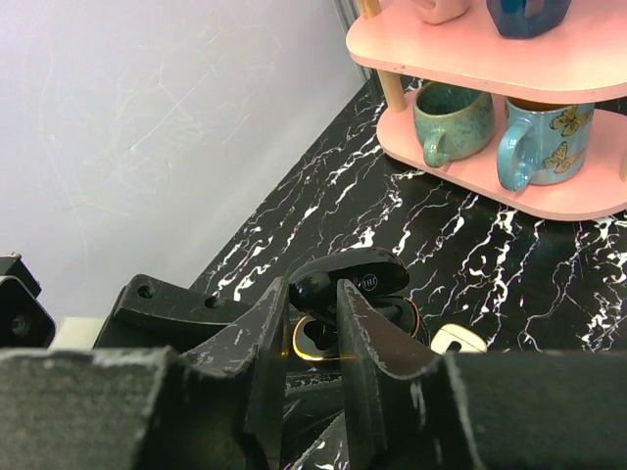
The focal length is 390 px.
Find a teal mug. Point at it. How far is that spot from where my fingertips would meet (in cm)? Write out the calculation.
Where the fingertips would meet: pixel (312, 289), depth ≈ 14.9 cm
Teal mug: pixel (454, 117), depth ≈ 47.4 cm
Forward = object depth - fingertip depth = 47.4 - 14.9 = 32.5 cm
Right of the fingertips ≈ 17.1 cm
Down from the fingertips ≈ -17.1 cm
Straight-line distance = sqrt(forward^2 + right^2 + down^2) = sqrt(32.5^2 + 17.1^2 + (-17.1)^2) = 40.5 cm
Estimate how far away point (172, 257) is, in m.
0.67
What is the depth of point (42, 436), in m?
0.03
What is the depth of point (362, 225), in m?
0.58
